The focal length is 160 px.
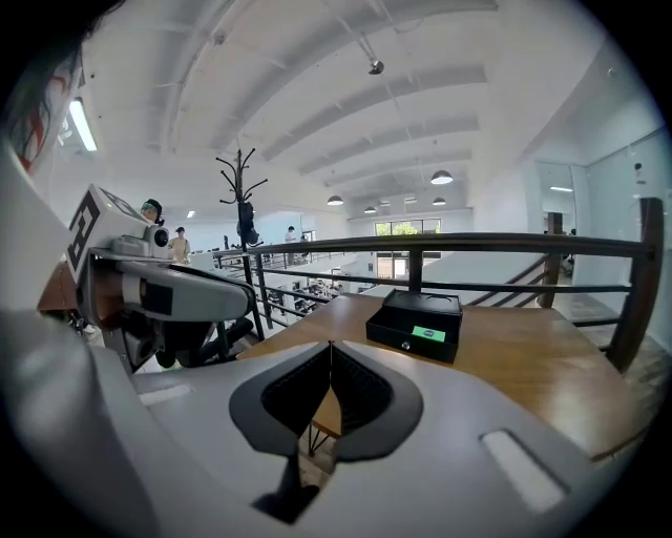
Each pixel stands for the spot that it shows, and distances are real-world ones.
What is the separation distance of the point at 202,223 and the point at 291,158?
10.447 ft

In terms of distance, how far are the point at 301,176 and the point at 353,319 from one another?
560.5cm

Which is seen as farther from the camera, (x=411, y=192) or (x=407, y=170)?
(x=411, y=192)

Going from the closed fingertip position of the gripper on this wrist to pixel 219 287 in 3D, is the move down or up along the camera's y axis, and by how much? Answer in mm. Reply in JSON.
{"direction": "up", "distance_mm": 38}

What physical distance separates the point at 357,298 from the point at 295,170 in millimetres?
5306

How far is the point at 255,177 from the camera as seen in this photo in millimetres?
3887

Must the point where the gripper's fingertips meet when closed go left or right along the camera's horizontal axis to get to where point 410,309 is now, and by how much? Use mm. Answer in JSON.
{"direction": "right", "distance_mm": 234}

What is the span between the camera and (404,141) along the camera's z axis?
3.13m

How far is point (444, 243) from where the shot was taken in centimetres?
58.8

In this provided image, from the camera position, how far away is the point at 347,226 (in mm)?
6454

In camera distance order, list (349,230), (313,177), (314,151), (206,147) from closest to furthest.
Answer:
1. (206,147)
2. (314,151)
3. (313,177)
4. (349,230)

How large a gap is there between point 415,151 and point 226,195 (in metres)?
5.33

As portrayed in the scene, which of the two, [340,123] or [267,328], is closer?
[267,328]

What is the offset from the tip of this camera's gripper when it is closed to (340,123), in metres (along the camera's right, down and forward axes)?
(0.123, -3.171, 2.648)

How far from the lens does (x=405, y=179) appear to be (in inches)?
187.88

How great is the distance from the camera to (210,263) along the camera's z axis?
1858 mm

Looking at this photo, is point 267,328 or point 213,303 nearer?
point 213,303

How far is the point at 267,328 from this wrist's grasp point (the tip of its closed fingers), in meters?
1.86

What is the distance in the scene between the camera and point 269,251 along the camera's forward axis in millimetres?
1284

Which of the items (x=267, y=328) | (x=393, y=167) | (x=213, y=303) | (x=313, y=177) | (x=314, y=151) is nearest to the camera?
(x=213, y=303)

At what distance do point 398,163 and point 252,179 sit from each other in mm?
4279

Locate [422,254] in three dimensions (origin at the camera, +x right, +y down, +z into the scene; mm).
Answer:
(405, -56, 681)

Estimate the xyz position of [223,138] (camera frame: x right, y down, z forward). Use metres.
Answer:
(-2.282, -2.617, 2.280)

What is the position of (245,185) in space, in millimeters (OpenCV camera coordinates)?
(-2496, -2251, 3764)

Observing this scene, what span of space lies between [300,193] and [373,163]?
8.372 feet

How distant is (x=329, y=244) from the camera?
92.0 cm

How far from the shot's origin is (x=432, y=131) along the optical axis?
2.63m
